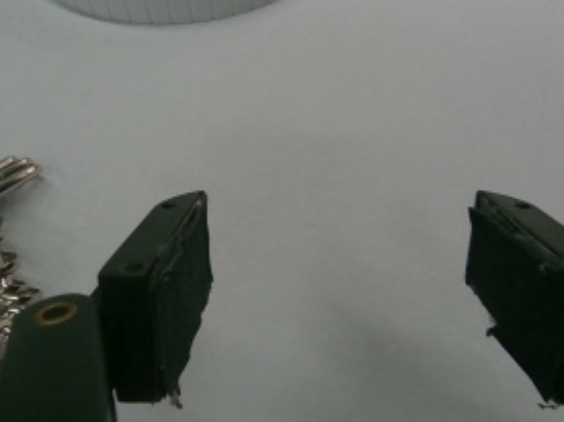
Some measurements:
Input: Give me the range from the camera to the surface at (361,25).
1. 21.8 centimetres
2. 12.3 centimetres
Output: 1.
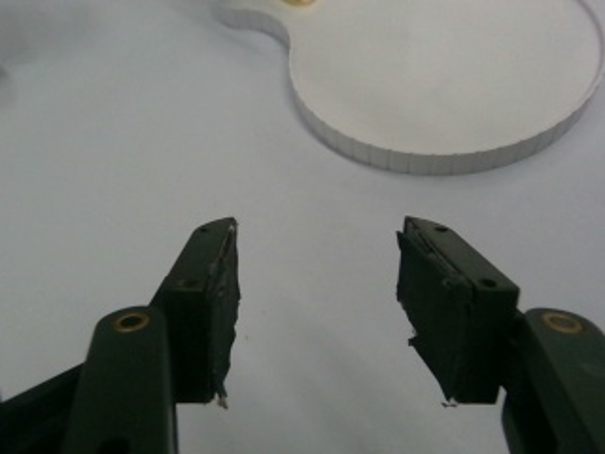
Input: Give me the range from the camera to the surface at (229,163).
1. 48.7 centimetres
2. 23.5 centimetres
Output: 2.
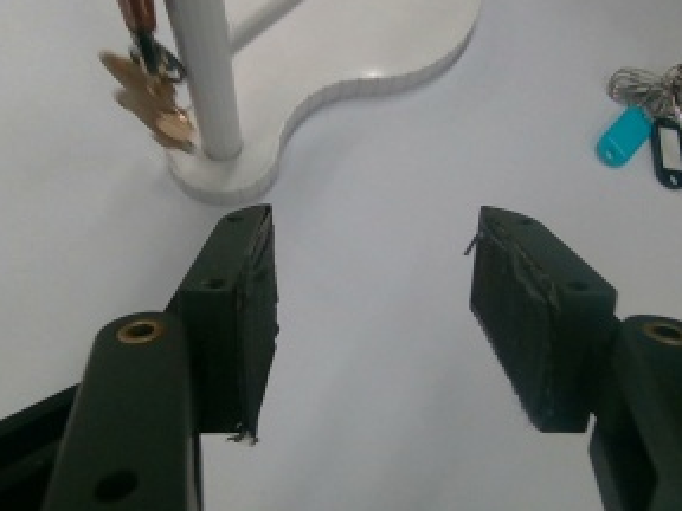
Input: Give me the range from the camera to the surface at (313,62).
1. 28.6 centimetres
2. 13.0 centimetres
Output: 1.
